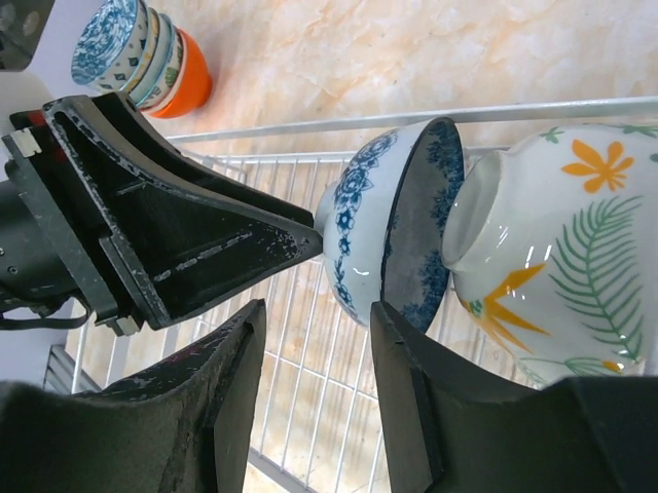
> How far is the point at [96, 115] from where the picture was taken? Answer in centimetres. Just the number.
15.6
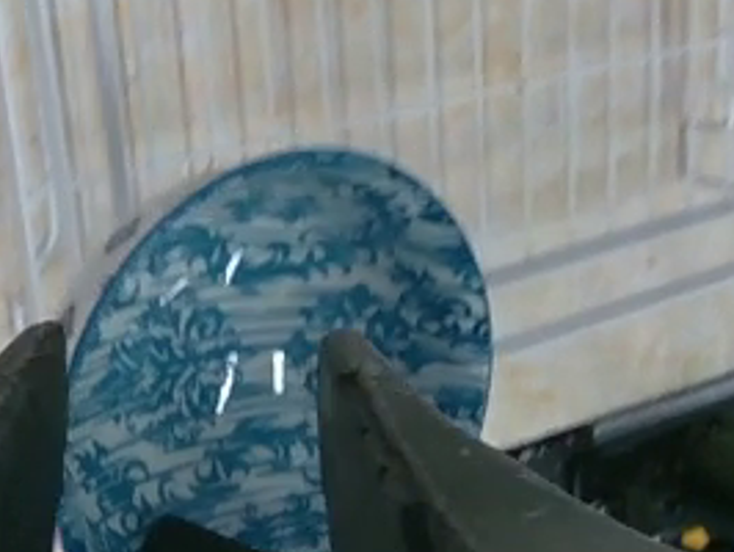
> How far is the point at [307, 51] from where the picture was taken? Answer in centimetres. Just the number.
48.4
